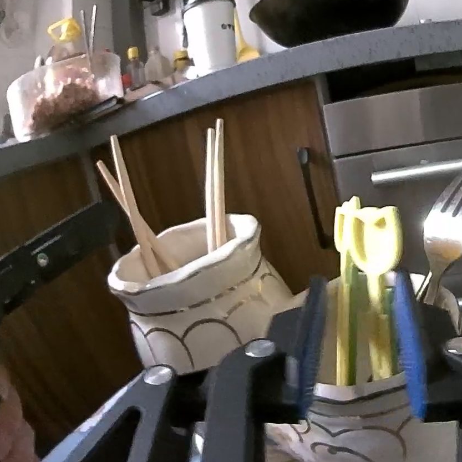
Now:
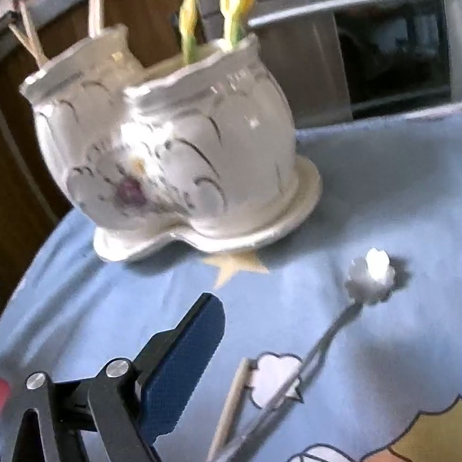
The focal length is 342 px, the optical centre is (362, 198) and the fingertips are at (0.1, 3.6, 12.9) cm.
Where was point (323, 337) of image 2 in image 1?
out of view
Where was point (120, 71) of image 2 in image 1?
[255, 305]
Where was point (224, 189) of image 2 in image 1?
out of view
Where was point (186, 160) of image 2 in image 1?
out of view
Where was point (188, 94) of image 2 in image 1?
[366, 412]
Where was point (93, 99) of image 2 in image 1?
[214, 342]
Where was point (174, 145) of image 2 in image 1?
[341, 452]
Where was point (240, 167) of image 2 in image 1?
out of view
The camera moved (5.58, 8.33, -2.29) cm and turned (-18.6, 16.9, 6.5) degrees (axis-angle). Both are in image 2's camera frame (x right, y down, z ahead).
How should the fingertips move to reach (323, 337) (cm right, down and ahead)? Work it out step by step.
Match in image 1: out of view, so can't triangulate
Estimated depth ≈ 15.0 cm
Right of the camera ≈ -1.8 cm
Down from the camera ≈ 6.5 cm
Offset = (right, down, depth) - fingertips = (-1.8, 6.5, 15.0) - (0.1, 3.6, 12.9) = (-1.9, 2.9, 2.1) cm
Would closing now pinch that exact spot? no
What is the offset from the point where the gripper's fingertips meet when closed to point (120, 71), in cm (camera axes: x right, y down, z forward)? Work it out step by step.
Match in image 1: (255, 305)
Lens distortion: too large to triangulate
Estimated depth ≈ 15.1 cm
Right of the camera ≈ -14.0 cm
Down from the camera ≈ -7.3 cm
Offset = (right, down, depth) - fingertips = (-14.0, -7.3, 15.1) - (0.1, 3.6, 12.9) = (-14.1, -10.9, 2.2) cm
Would closing now pinch that exact spot? no
